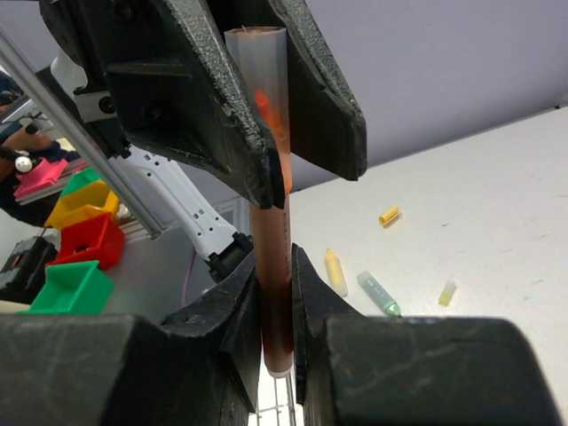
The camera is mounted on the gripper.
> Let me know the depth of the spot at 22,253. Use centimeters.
It's 210.1 centimeters away.
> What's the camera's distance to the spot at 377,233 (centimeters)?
About 65.9 centimeters.
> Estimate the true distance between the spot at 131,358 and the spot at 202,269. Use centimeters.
My estimate is 74.2 centimeters.
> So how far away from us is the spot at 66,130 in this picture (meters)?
The depth is 0.653 meters.
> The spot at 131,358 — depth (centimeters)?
Estimated at 3.4 centimeters.
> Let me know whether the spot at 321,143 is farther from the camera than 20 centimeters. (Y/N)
N.
